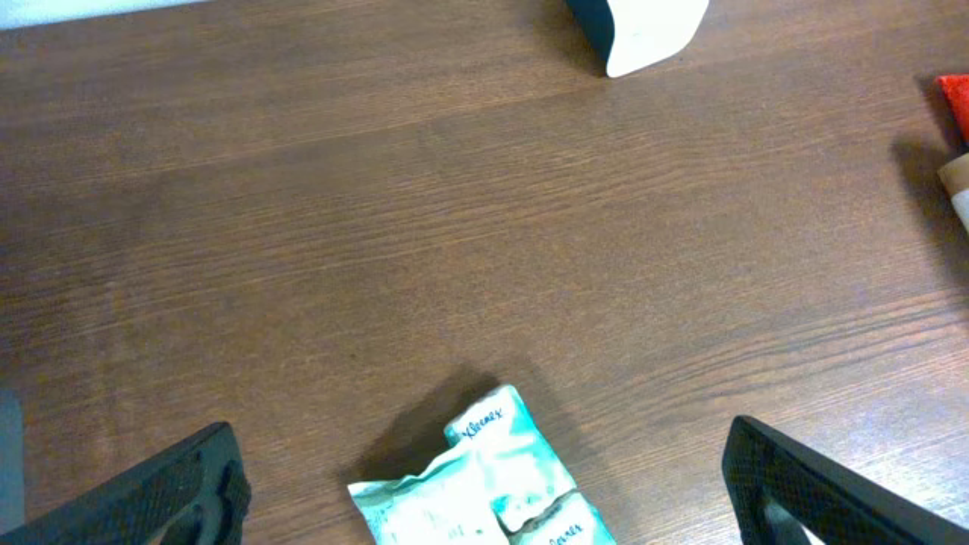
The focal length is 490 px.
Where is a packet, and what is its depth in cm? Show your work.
Position in the image: (526, 474)
Edge pixels: (474, 403), (544, 511)
Size in the image = √((544 - 474)² + (511 - 403)²) = 129 px
Physical size ≈ 7.8 cm
Depth = focal length × physical size / size in the image = 490 × 7.8 / 129 = 29.6 cm
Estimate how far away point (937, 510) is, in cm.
34.4
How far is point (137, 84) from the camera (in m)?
0.379
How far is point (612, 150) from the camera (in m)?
0.399
